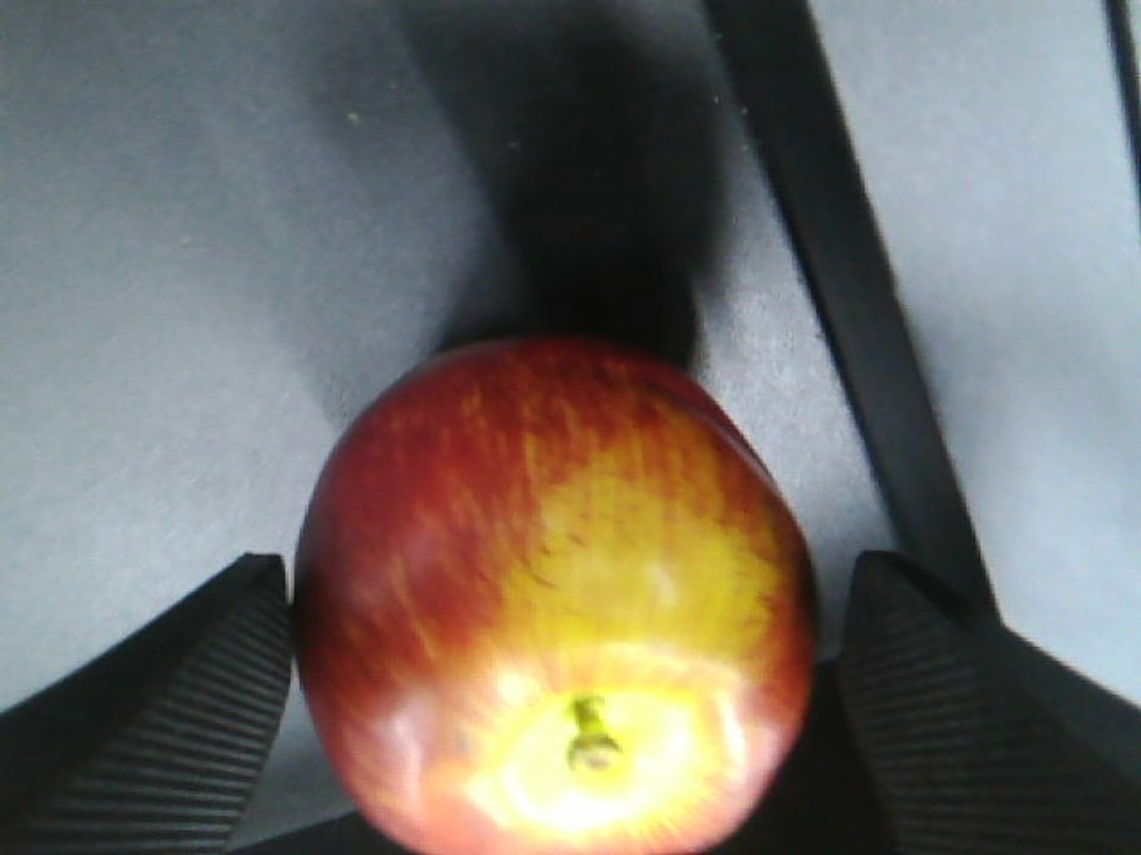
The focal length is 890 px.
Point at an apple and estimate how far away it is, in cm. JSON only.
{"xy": [557, 627], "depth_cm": 10.2}
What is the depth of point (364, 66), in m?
0.143
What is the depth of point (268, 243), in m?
0.157
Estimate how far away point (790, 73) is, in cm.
13.1
